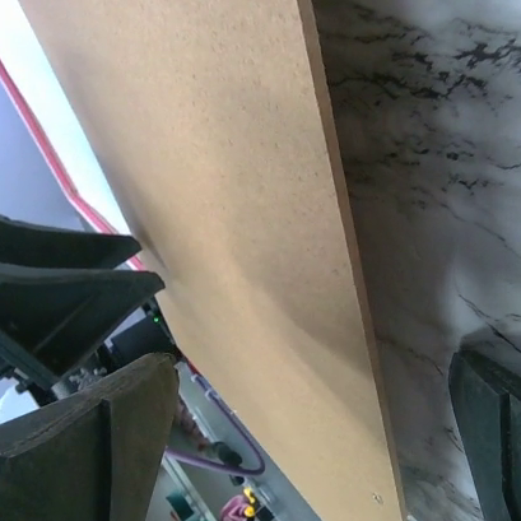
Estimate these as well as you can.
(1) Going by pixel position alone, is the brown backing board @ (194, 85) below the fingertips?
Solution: no
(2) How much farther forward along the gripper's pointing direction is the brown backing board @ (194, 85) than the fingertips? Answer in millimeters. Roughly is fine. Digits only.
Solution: 53
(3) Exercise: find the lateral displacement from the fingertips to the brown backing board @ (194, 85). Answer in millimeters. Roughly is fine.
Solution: left: 33
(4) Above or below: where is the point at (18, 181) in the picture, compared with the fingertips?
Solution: above
